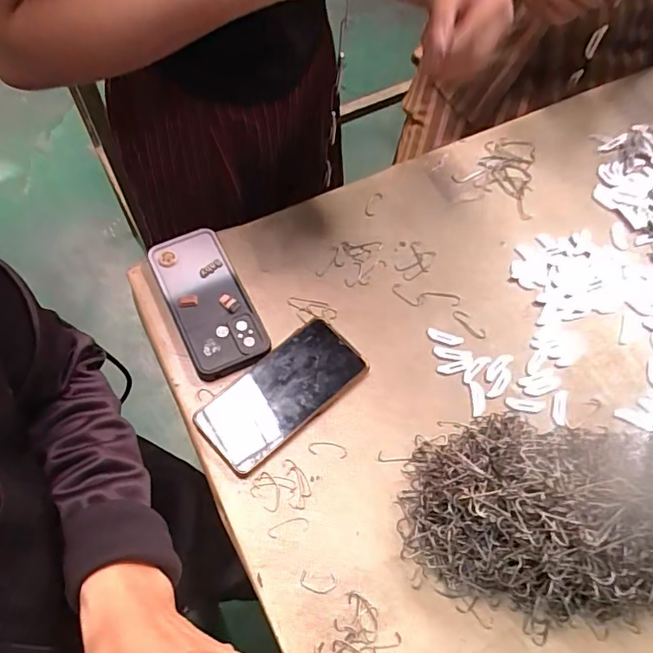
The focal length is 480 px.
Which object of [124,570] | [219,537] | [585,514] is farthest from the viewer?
[219,537]

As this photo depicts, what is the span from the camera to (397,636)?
0.37 metres

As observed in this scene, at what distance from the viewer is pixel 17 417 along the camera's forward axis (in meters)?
0.25

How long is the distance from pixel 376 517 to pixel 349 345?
16.8 cm

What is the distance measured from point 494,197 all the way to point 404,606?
470 mm

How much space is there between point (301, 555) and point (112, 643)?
0.22 metres

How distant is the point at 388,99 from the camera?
4.652ft

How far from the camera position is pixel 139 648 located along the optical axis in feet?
0.63

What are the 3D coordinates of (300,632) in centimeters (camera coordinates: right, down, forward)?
(-2.1, 25.2, 36.3)

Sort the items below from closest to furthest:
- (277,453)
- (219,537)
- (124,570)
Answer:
(124,570) → (277,453) → (219,537)

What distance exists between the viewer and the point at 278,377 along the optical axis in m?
0.47

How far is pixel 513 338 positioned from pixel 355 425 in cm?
19.1

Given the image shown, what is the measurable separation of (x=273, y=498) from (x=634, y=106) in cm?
68.0

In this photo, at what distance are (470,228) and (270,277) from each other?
236mm

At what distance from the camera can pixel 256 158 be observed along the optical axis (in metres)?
0.55

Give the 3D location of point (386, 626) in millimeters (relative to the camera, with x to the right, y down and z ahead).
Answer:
(49, 249, 372)

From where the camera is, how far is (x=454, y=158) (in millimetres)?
635

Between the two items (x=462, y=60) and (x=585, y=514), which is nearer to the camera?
(x=585, y=514)

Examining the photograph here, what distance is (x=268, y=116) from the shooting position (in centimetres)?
52.3

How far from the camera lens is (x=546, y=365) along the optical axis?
507 mm

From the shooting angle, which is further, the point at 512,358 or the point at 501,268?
the point at 501,268

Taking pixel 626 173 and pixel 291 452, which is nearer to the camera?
pixel 291 452

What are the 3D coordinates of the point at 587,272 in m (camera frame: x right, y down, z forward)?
(0.280, -0.053, 0.569)
